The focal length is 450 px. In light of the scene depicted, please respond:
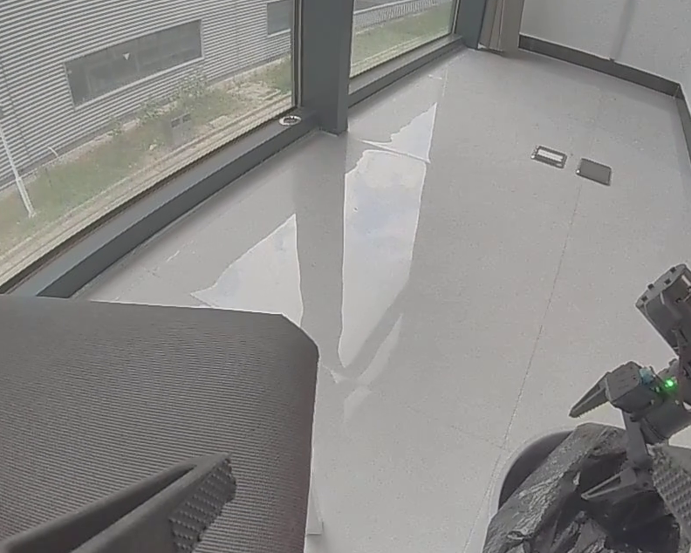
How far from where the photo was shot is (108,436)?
0.859 feet

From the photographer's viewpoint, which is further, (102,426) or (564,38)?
(564,38)

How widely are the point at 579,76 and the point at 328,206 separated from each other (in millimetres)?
1944

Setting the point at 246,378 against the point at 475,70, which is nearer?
the point at 246,378

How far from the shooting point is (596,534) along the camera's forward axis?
37.9 cm

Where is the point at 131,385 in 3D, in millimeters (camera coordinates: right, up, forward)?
(-142, -72, 289)

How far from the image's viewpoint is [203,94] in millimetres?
1146

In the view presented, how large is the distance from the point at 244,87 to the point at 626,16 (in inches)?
90.23

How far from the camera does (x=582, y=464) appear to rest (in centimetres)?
41.3

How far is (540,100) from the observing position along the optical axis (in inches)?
73.03

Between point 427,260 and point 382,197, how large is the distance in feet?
0.890

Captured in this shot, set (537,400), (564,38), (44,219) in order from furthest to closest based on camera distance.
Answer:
(564,38) > (44,219) > (537,400)

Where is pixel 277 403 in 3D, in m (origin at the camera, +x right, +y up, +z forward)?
(-0.044, -0.080, 0.287)

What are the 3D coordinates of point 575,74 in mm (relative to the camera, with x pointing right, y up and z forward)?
(1295, 1159, 2222)

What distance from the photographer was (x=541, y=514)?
367 mm

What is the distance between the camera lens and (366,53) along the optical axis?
1.721 meters

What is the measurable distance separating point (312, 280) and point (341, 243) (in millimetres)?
137

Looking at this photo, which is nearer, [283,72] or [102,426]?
[102,426]

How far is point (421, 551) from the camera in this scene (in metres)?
0.596

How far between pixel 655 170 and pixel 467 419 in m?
1.347

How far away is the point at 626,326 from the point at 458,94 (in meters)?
1.311

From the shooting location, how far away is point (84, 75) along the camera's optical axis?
837mm

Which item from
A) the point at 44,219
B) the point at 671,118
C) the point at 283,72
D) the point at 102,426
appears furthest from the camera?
the point at 671,118
